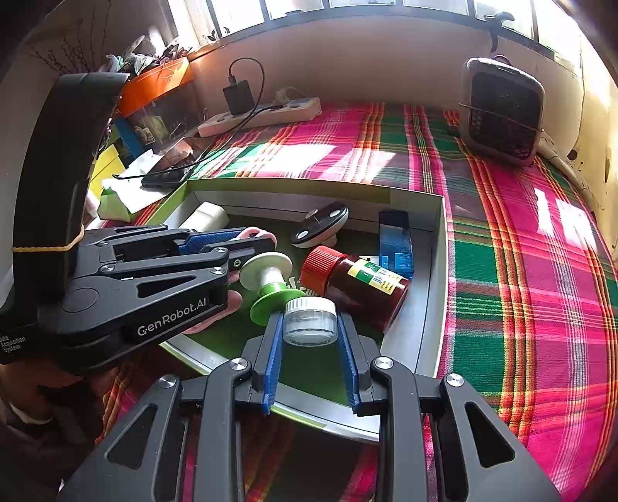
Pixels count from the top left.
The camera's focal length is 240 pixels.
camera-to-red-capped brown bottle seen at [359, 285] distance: 0.12 meters
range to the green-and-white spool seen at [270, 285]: 0.13 meters
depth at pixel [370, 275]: 0.12 meters
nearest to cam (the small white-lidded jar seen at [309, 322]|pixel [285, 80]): The small white-lidded jar seen at [309, 322]
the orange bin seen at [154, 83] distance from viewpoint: 0.34 meters
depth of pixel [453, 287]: 0.14 meters
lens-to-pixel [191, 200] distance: 0.23 meters
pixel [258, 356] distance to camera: 0.08 meters
